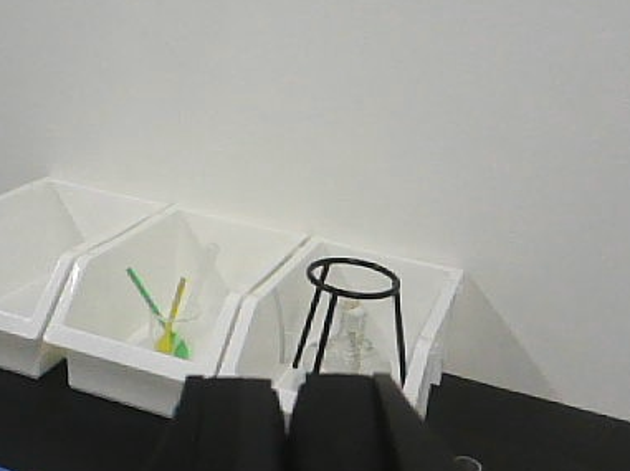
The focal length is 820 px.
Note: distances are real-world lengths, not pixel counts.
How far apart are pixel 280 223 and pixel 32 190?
0.899 ft

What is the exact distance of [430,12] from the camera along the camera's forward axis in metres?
0.743

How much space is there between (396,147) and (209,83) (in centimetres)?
20.3

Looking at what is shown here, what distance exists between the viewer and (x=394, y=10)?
0.752m

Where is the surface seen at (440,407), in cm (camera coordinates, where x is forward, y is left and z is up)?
(77.6, -11.7, -16.2)

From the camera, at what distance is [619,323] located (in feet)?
2.542

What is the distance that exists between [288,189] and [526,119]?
0.243 meters

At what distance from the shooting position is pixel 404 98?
77.3 centimetres

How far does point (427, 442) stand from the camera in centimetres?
9.8

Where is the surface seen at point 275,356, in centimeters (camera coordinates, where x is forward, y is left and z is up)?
(74.9, 3.7, -11.1)

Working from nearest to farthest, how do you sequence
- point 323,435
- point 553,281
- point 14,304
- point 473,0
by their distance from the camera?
point 323,435 < point 473,0 < point 553,281 < point 14,304

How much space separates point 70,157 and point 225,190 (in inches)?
7.47

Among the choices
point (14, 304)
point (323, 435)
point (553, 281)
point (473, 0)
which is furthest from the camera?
point (14, 304)

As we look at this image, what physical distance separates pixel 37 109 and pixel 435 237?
0.461 metres

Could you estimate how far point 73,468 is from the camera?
614mm

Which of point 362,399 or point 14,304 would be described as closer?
point 362,399

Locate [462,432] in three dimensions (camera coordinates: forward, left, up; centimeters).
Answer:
(74.0, -13.1, -17.6)

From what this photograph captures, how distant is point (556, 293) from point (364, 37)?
30.3 centimetres

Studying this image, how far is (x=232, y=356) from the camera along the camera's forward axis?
2.131 feet

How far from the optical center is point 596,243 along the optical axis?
0.760 metres

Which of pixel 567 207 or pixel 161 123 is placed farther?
pixel 161 123

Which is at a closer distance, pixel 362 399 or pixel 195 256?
pixel 362 399

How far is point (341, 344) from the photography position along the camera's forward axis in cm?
70.9
